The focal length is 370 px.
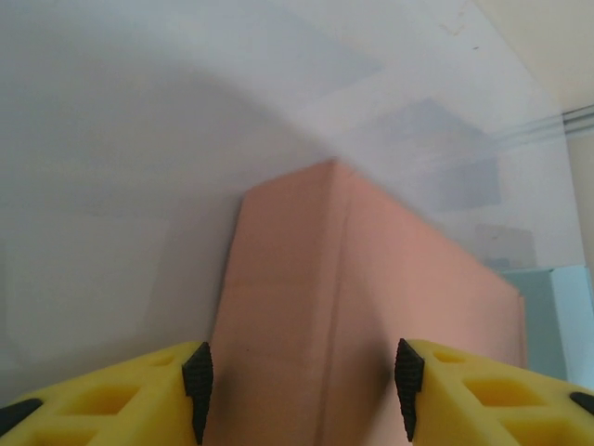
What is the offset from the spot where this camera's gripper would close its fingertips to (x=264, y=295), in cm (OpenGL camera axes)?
(-1.0, 1.6, -0.2)

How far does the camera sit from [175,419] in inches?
2.78

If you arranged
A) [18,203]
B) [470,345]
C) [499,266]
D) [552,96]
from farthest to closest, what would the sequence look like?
[552,96], [499,266], [470,345], [18,203]

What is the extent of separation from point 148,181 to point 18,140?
0.096ft

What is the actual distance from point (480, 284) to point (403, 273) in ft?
0.19

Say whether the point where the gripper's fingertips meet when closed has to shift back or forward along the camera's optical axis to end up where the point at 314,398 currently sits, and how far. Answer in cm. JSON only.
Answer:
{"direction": "back", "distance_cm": 1.7}

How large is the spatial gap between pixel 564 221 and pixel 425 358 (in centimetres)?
56.2

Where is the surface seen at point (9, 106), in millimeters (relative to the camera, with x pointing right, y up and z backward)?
(-63, 25, -79)

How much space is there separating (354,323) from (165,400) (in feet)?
0.15

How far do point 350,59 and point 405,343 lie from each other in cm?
14.0

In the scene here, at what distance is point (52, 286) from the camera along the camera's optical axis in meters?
0.08

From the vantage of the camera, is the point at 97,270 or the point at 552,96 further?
the point at 552,96

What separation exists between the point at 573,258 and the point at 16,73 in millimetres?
645

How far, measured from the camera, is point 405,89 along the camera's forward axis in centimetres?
21.3

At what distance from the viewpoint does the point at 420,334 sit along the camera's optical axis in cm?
11.2

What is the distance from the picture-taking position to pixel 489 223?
0.947 feet

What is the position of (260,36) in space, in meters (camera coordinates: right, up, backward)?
(-0.014, 0.069, -0.136)

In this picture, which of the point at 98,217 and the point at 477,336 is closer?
the point at 98,217

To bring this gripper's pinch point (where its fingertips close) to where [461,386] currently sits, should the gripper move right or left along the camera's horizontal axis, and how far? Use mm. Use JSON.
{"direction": "right", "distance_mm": 29}

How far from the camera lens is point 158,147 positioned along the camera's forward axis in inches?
4.01

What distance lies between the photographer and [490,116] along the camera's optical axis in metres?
0.33

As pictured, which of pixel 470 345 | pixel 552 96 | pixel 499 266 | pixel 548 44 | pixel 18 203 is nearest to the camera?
pixel 18 203

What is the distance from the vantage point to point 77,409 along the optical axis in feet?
0.21

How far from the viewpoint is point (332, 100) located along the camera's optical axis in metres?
0.16

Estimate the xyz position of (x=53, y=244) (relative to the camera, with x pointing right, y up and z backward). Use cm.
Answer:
(-5.5, -0.5, -8.1)

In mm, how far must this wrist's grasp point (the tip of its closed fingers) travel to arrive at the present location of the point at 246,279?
26

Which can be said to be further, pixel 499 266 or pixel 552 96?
pixel 552 96
